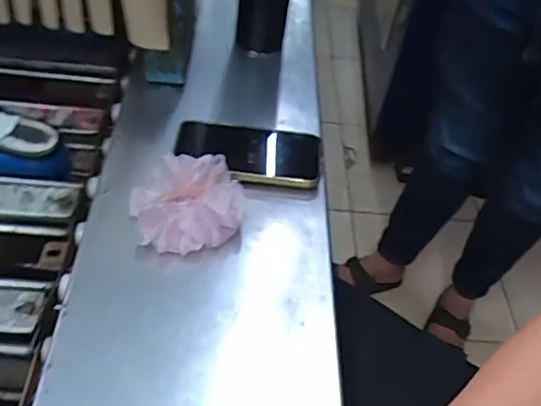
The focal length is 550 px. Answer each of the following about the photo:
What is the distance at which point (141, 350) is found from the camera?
0.46 m

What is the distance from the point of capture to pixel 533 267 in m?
1.62

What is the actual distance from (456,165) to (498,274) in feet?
1.03

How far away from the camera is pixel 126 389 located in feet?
1.45

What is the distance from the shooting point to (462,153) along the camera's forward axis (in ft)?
3.37

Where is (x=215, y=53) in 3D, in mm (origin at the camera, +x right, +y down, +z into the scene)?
(-79, -215, 796)

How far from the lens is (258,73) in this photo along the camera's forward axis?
0.78m

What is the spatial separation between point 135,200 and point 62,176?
0.12m

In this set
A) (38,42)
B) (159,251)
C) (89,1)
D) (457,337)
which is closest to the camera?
(159,251)

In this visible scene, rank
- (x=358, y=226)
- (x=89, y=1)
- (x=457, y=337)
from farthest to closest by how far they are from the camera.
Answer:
1. (x=358, y=226)
2. (x=457, y=337)
3. (x=89, y=1)

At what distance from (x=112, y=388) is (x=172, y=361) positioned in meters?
0.05

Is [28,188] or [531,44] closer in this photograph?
[28,188]

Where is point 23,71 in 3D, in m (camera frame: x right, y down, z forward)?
(-0.341, -0.181, 0.760)

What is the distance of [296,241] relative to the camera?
0.56 m

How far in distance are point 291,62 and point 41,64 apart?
345 mm

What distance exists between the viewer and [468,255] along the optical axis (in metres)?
1.21

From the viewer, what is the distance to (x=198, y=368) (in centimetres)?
46.2

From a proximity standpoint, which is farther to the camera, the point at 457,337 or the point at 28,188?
the point at 457,337

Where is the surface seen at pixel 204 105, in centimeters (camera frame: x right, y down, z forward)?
(-9.8, -14.6, 82.6)

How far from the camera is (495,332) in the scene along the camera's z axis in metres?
1.39

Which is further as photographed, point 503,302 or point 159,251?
point 503,302

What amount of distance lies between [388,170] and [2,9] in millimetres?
1292

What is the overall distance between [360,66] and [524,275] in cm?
81.8
